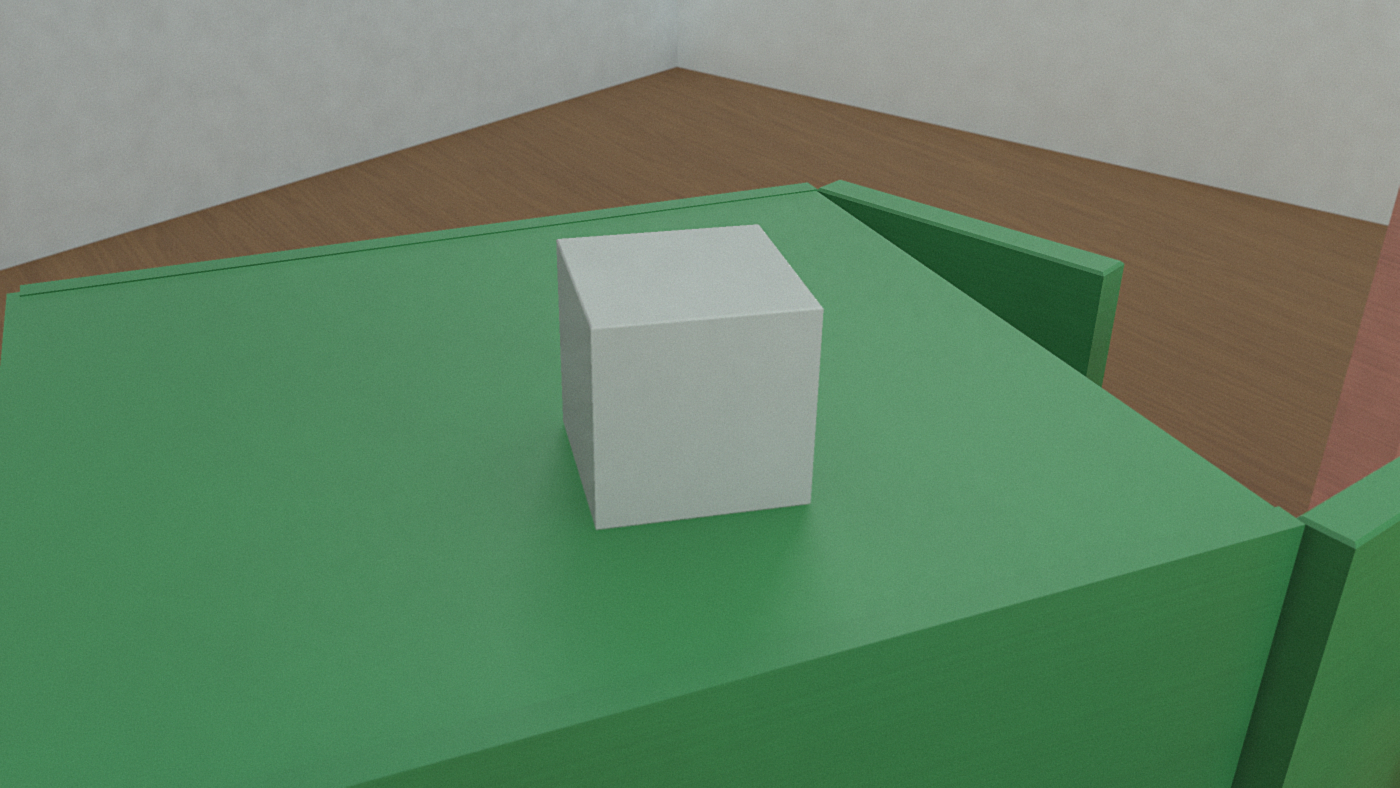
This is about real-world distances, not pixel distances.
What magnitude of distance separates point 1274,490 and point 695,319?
1.962 meters

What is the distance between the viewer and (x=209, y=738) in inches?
8.68

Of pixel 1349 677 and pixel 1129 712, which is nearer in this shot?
pixel 1129 712

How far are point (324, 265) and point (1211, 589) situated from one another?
265 millimetres

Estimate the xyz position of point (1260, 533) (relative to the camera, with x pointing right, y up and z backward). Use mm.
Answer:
(119, -30, -278)

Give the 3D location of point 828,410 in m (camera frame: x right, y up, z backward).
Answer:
(0.032, -0.004, -0.324)

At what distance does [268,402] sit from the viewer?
1.058ft

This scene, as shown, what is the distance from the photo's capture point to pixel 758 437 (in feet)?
0.901

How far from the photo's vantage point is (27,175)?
2646mm

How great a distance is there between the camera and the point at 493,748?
0.719 feet

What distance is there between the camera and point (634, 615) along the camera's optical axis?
251 millimetres

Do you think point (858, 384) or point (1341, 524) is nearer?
point (1341, 524)

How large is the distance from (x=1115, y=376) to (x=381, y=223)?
1602 mm

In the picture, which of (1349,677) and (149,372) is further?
(149,372)

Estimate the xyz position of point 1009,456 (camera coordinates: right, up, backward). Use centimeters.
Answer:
(7.2, -1.5, -30.6)

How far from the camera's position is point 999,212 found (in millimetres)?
3049

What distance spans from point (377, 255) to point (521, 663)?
0.202 meters

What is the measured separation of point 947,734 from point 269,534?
0.145 metres

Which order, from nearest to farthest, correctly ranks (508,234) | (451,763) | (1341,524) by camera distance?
(451,763) → (1341,524) → (508,234)

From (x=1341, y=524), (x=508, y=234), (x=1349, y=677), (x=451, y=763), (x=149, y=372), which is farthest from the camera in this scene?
(x=508, y=234)

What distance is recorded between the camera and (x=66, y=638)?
0.796 ft

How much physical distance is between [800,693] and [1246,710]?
12.7 centimetres

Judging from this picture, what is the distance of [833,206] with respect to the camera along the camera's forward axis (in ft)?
1.477
